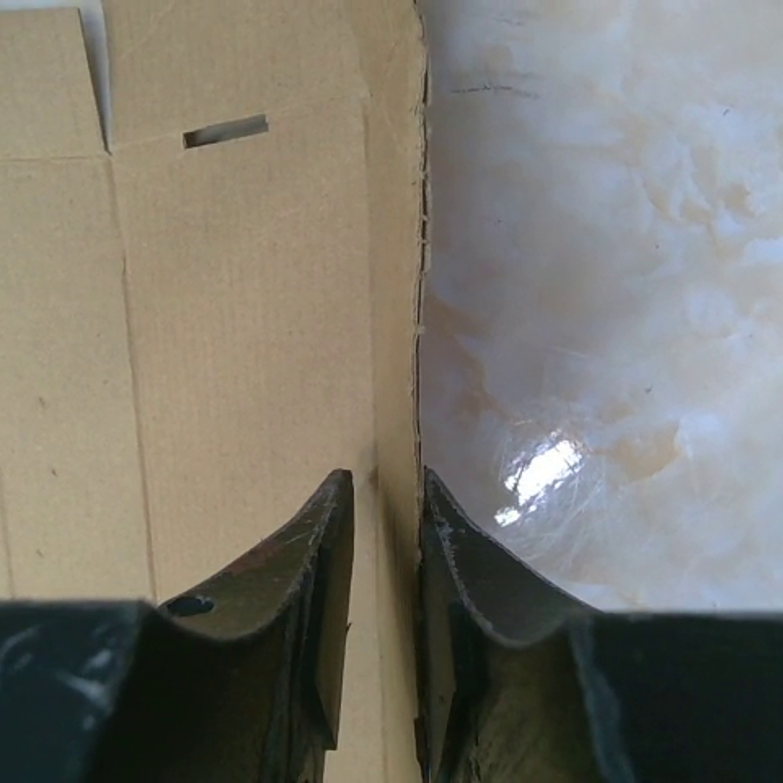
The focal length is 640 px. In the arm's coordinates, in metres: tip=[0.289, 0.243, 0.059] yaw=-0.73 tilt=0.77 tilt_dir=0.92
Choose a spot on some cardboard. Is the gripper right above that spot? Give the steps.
Cardboard: pixel (147, 333)
Going straight down, the gripper lands at: (393, 456)
Error right in the picture ≈ -0.074 m
Error up in the picture ≈ 0.033 m
Picture right, in the arm's axes = (cos(yaw), sin(yaw)) = (cos(-0.73), sin(-0.73)) = (0.745, -0.667)
Picture up, in the arm's axes = (-sin(yaw), cos(yaw)) = (0.667, 0.745)
Move = error right × picture right + error up × picture up = -0.074 × (0.745, -0.667) + 0.033 × (0.667, 0.745) = (-0.033, 0.074) m
Target = tip + move = (0.289, 0.243) + (-0.033, 0.074) = (0.256, 0.317) m
Length of the move = √((-0.033)² + 0.074²) = 0.081 m
Lined up (within 0.02 m)? 0.081 ≥ 0.02, so no
